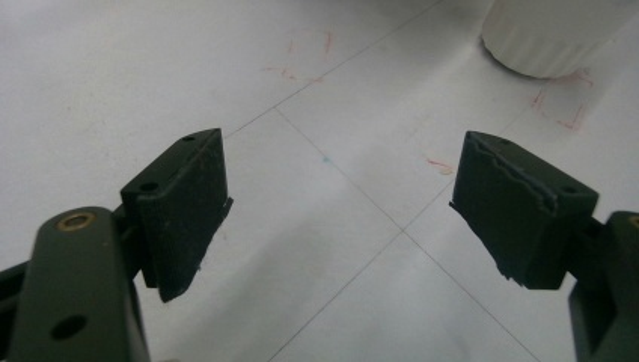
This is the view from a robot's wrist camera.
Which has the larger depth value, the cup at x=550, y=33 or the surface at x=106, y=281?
the cup at x=550, y=33

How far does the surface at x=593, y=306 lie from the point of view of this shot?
approximately 63 millimeters

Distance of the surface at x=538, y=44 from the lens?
approximately 173 millimeters

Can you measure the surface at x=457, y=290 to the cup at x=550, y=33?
approximately 139 millimeters

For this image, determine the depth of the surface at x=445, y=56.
approximately 202 millimeters

